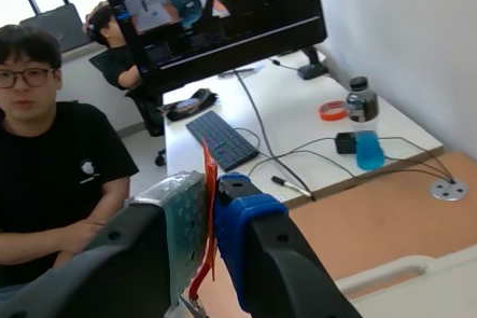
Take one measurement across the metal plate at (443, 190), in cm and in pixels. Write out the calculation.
True size ≈ 7.3 cm
Edges: (431, 190), (468, 190)
Size in pixels = 468 - 431 = 37 px
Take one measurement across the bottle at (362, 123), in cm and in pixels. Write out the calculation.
True size ≈ 5.8 cm
Edges: (352, 124), (377, 122)
Size in pixels = √((377 - 352)² + (124 - 122)²) = 25 px
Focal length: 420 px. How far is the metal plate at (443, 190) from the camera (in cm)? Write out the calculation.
Depth = focal length × true size / size in pixels = 420 × 7.3 / 37 = 82.9 cm
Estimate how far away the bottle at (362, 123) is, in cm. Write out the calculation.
Depth = focal length × true size / size in pixels = 420 × 5.8 / 25 = 97.4 cm
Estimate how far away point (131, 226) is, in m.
0.09
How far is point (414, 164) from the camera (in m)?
1.00
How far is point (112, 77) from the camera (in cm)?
249.2
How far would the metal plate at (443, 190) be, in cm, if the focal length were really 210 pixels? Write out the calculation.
Depth = focal length × true size / size in pixels = 210 × 7.3 / 37 = 41.4 cm
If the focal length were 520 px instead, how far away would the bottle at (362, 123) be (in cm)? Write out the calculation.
Depth = focal length × true size / size in pixels = 520 × 5.8 / 25 = 120.6 cm
